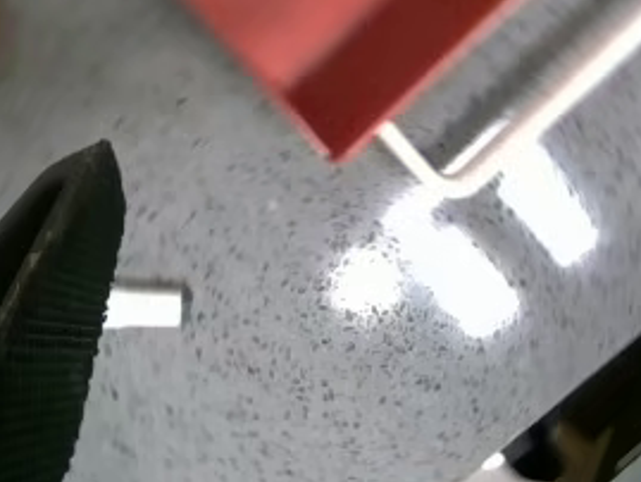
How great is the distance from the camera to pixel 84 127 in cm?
31.1

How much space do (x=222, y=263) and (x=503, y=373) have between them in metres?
0.139

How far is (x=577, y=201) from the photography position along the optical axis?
341 millimetres

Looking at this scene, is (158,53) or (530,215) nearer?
(158,53)

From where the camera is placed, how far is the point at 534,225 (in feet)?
1.121

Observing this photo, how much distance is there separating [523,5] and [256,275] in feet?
0.530

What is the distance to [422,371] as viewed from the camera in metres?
0.351

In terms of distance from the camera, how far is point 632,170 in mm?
341

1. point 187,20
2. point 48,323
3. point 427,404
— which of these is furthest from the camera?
point 427,404

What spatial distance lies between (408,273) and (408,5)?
11.5 centimetres

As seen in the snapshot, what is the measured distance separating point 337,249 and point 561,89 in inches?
4.49

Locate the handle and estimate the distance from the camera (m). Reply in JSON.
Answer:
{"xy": [632, 27], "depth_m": 0.294}

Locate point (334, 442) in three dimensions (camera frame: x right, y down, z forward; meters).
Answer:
(0.007, 0.091, 0.354)

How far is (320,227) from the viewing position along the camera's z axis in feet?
1.086

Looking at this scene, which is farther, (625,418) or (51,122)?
(625,418)

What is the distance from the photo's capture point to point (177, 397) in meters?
0.341

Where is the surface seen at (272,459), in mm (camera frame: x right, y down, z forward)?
(-21, 97, 352)

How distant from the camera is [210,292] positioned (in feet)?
1.090
